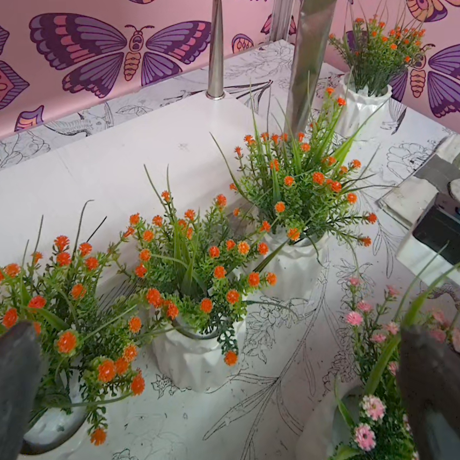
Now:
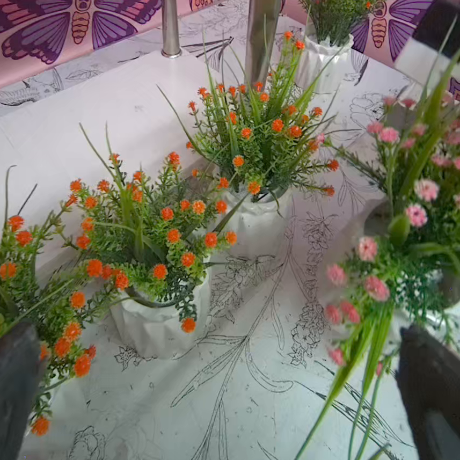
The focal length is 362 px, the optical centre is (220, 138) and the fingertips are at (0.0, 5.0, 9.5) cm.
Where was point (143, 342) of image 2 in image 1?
[180, 372]
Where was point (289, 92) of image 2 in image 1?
[329, 143]
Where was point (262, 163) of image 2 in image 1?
[301, 210]
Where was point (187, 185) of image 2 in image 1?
[229, 225]
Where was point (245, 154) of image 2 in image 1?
[286, 200]
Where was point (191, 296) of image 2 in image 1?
[231, 331]
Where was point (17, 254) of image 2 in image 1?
[83, 277]
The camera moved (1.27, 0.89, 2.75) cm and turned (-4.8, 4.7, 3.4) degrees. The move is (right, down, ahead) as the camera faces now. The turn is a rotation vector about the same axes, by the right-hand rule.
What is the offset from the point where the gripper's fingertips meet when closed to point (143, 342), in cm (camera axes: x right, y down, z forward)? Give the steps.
Same point in image 1: (180, 372)
Lens distortion: small, but non-square pixels can throw off triangulation
Estimated depth ≈ 29.1 cm
Right of the camera ≈ -6.2 cm
Down from the camera ≈ 15.3 cm
From the fingertips = (right, down, depth) - fingertips = (-6.2, 15.3, 29.1) - (0.0, 5.0, 9.5) = (-6.2, 10.3, 19.6) cm
Between the fingers? no
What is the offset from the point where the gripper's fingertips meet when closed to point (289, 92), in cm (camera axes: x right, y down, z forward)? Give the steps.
Same point in image 1: (329, 143)
Lens distortion: small, but non-square pixels can throw off triangulation
Estimated depth ≈ 32.2 cm
Right of the camera ≈ 6.1 cm
Down from the camera ≈ -3.9 cm
From the fingertips = (right, down, depth) - fingertips = (6.1, -3.9, 32.2) - (0.0, 5.0, 9.5) = (6.1, -8.9, 22.7) cm
Between the fingers? no
